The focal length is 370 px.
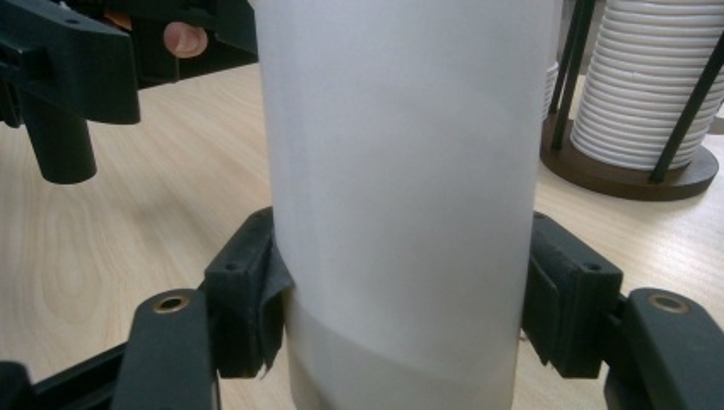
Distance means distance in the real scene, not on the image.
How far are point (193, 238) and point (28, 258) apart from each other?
98mm

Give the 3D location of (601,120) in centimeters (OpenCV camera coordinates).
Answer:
(15.7, -5.6, 24.0)

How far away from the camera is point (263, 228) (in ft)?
0.25

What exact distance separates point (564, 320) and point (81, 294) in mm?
226

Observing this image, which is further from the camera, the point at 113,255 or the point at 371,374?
the point at 113,255

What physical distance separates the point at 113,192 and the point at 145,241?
8.3 cm

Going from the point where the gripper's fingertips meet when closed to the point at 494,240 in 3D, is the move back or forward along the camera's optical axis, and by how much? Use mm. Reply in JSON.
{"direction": "back", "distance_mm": 53}

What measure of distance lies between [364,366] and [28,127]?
0.22 meters

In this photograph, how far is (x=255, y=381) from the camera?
14.9cm

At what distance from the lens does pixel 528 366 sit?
146mm

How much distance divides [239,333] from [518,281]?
0.05 meters

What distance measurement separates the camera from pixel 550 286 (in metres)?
0.07

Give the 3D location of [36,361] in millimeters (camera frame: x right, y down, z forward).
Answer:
(-143, 68, 162)

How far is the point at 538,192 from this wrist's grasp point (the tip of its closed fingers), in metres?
0.17

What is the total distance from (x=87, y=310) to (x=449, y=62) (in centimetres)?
21.6

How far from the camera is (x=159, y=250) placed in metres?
0.22

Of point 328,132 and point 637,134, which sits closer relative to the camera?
point 328,132

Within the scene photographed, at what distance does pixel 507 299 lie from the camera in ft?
0.22

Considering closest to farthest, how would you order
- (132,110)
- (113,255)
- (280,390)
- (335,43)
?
1. (335,43)
2. (132,110)
3. (280,390)
4. (113,255)

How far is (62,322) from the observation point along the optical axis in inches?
7.07

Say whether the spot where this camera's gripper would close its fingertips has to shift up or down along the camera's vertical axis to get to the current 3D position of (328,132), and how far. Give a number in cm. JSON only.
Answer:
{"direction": "up", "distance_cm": 1.9}

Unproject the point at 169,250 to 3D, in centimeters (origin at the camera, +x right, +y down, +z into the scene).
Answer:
(-11.4, 2.6, 22.0)

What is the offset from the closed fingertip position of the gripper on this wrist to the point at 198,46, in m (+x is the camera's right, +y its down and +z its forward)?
(-0.086, -0.084, 0.062)

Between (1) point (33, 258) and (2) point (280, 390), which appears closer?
(2) point (280, 390)

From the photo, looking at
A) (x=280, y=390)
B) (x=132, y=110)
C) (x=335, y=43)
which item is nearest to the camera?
(x=335, y=43)

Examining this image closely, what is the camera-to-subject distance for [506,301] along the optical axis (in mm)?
66

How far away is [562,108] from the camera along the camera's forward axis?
0.833ft
